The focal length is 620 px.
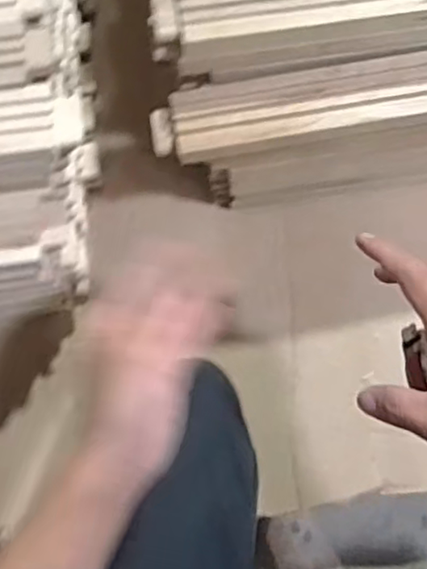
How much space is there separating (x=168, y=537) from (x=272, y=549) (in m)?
0.27

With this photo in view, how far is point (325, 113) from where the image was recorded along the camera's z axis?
1.594 feet

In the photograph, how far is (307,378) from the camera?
2.113 feet

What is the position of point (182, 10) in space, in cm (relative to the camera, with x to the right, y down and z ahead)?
(-2.4, -21.1, 44.5)

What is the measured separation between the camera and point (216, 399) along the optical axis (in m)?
0.51

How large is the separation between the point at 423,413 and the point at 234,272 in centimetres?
33.9

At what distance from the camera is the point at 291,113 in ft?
1.59

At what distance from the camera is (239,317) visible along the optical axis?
0.66m

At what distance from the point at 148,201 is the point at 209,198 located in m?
0.07

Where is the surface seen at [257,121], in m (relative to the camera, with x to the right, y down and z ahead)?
(0.036, -0.134, 0.488)

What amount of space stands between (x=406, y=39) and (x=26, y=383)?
486mm

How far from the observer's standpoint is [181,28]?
445mm

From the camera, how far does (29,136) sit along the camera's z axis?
17.35 inches

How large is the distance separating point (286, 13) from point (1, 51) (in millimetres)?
219

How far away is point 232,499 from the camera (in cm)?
49.5

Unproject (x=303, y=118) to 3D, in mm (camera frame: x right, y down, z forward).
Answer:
(72, -135, 485)

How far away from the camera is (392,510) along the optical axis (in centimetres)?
72.6

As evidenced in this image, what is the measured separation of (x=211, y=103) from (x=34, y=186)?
0.520ft

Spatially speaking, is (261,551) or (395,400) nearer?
(395,400)
